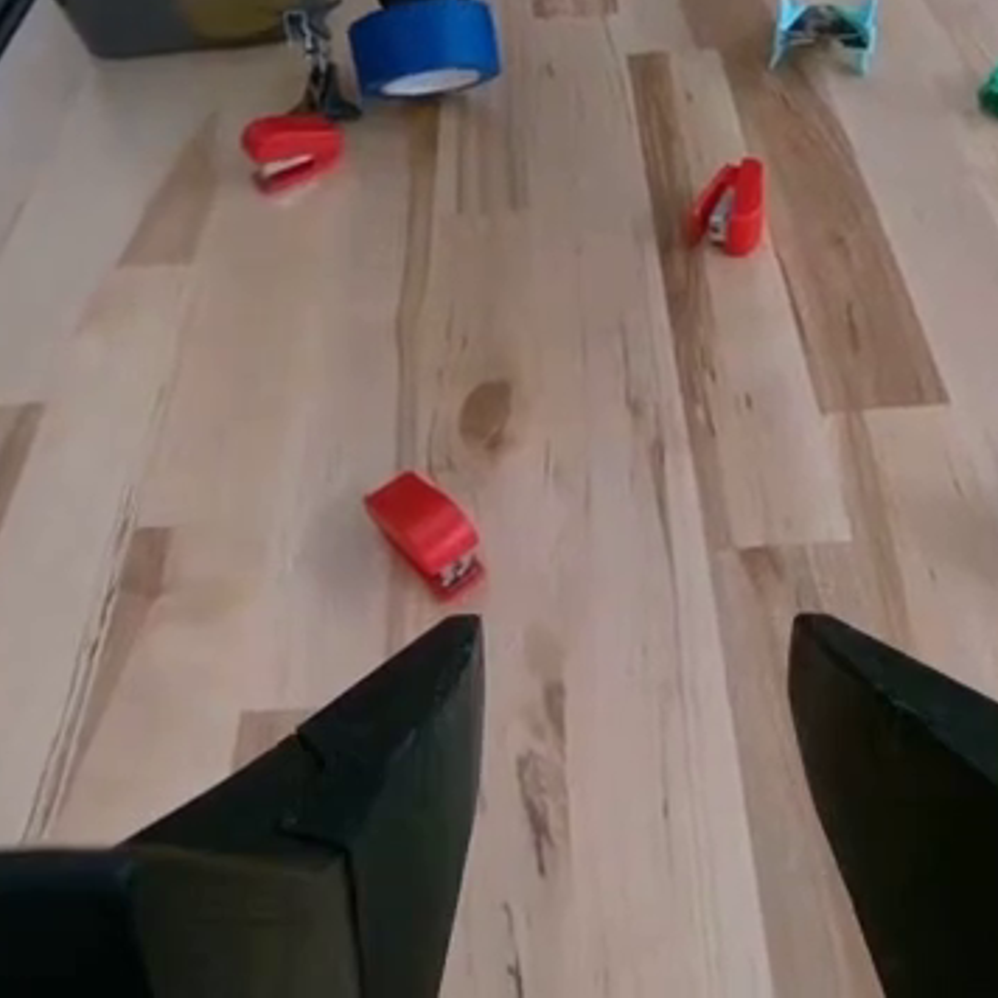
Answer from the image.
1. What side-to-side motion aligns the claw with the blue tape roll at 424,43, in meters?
Left 0.069 m.
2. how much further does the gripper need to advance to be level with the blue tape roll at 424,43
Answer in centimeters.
31.5 cm.
